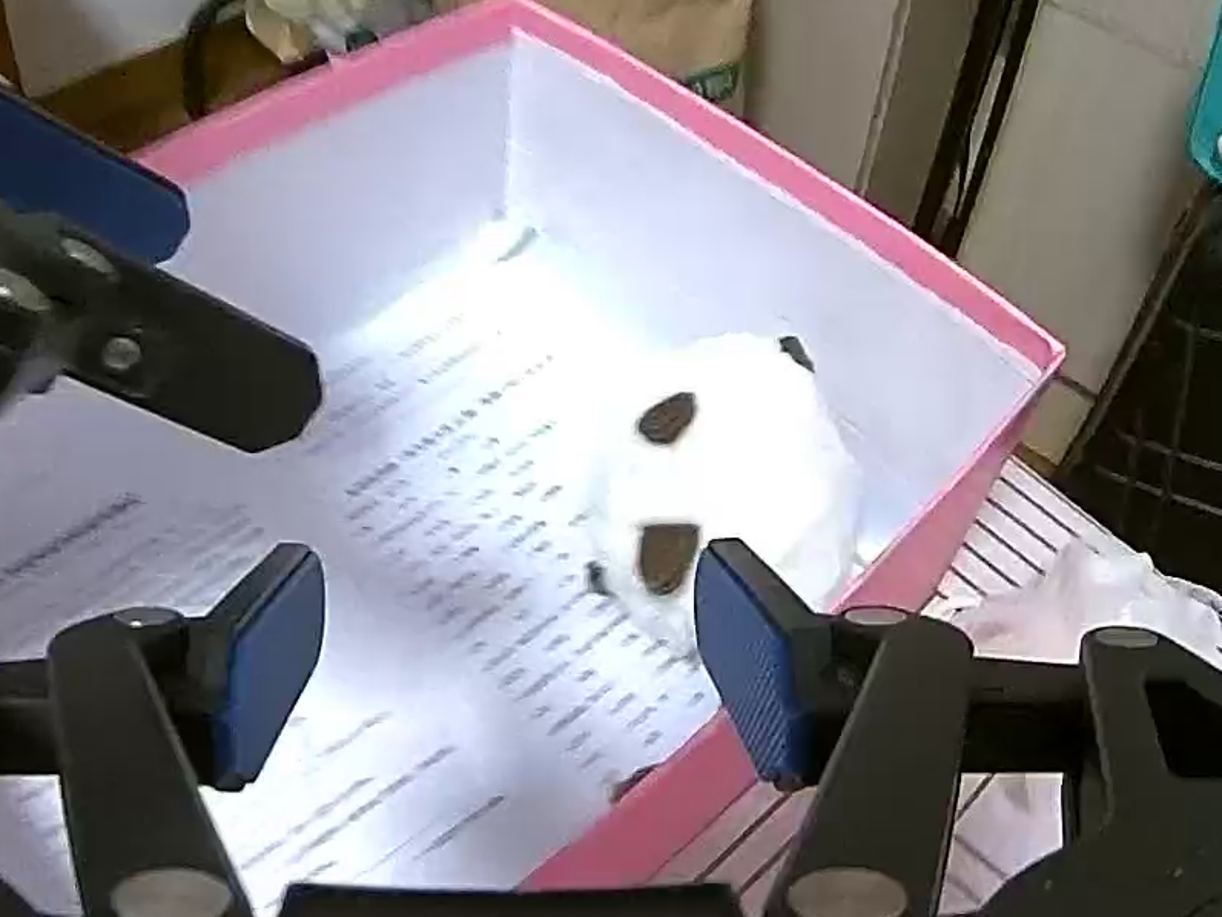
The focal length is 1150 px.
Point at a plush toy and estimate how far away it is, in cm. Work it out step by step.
Position in the image: (722, 438)
Edges: (592, 533), (843, 445)
Apparent size = √((843 − 592)² + (533 − 445)²) = 266 px
True size ≈ 6.9 cm
Depth = focal length × true size ÷ apparent size = 1150 × 6.9 ÷ 266 = 29.8 cm
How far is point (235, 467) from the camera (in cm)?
34.6
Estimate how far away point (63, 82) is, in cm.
142.7
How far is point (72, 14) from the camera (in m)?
1.373
